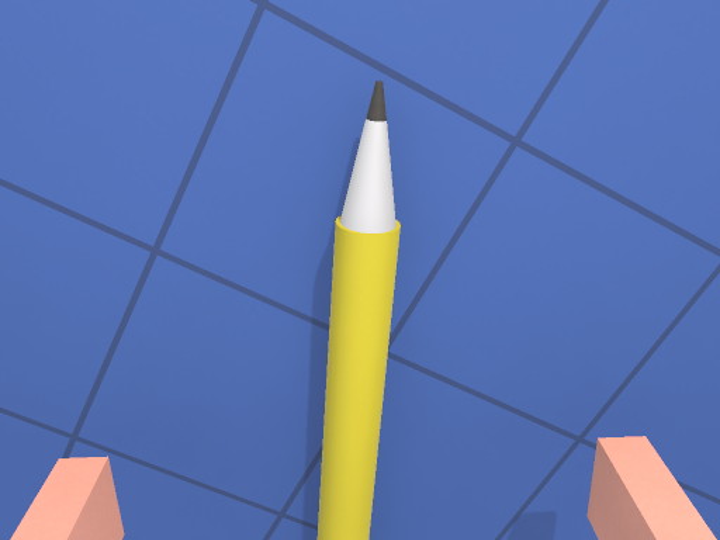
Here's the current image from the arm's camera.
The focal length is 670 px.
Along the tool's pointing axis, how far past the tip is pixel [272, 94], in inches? Approximately 0.4 inches
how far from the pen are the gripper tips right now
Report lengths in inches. Approximately 1.1 inches
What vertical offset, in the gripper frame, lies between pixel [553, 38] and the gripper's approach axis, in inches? Up 2.9 inches
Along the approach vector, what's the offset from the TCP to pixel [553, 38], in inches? Approximately 0.4 inches
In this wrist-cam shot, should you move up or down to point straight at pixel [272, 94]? Up
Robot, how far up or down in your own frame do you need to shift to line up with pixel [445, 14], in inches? Up 3.0 inches
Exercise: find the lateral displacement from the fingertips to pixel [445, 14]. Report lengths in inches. Right 0.5 inches
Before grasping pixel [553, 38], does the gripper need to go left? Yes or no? No
